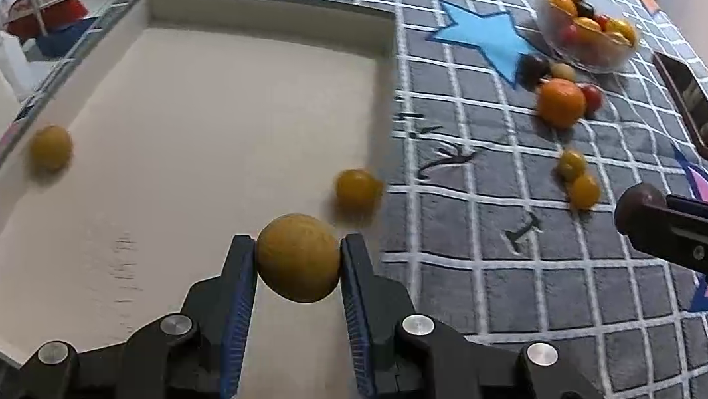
Q: Suppose a gust pushed the blue star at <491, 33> rightward in the camera's view. Would that bring it nearer to the tan round fruit at <295, 255> side to side?
A: no
Q: Sorting items by how far they are from the camera, closest first, does the blue star come after the tan round fruit at <295, 255>?
A: yes
Q: After rotating the image a quarter turn to the left, would the blue star sit below or above the tan round fruit at <295, 255>?
A: above
Q: Suppose a toy car drives from the white tray at <214, 114> straight to the photo's right side. Does it have to cross the middle of the photo?
A: yes
Q: Would a gripper entering from the right border of the photo reach the white tray at <214, 114> sooner than one entering from the left border?
A: no
Q: With a gradient filter shading the lower part of the frame, which of the tan round fruit at <295, 255> or the blue star receives heavier shading?
A: the tan round fruit
